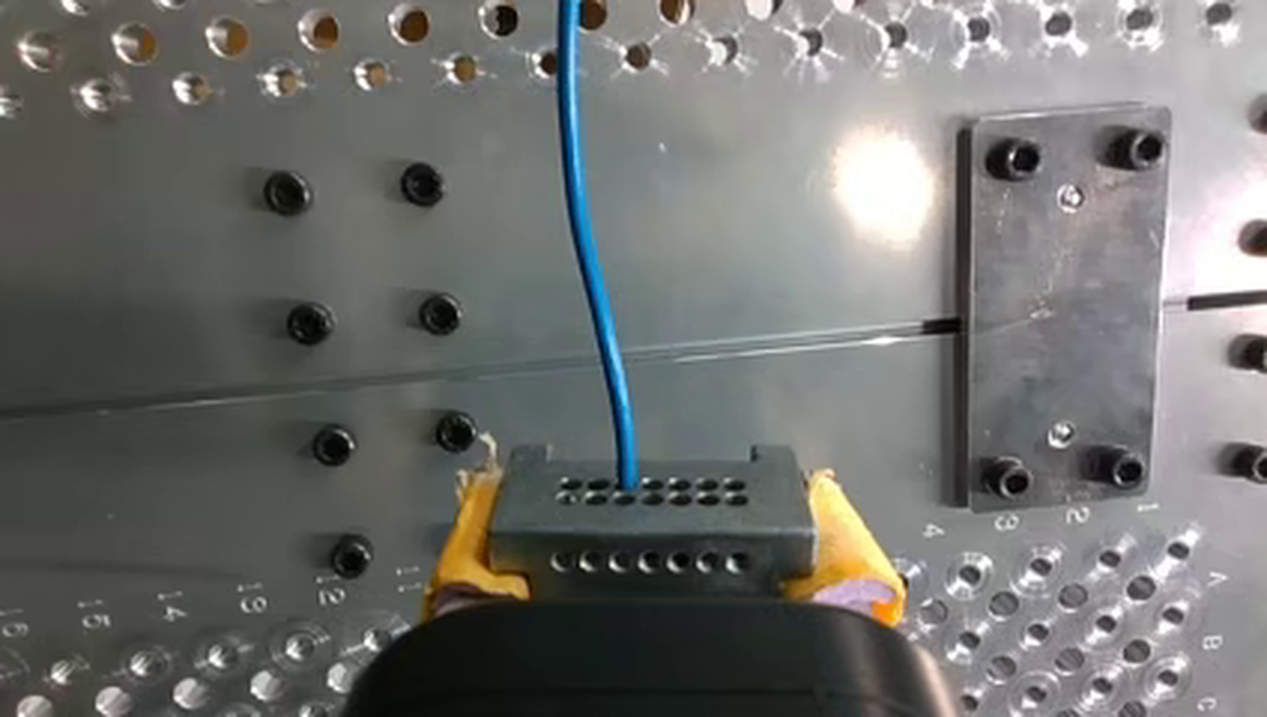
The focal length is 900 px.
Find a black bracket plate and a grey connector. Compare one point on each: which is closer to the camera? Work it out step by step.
Black bracket plate: at (1065, 306), depth ≈ 22.6 cm
Grey connector: at (649, 506), depth ≈ 11.3 cm
Comparison: 11.3 < 22.6
Answer: grey connector
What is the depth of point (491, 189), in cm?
21.2
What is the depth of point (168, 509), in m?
0.225
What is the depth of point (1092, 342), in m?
0.229
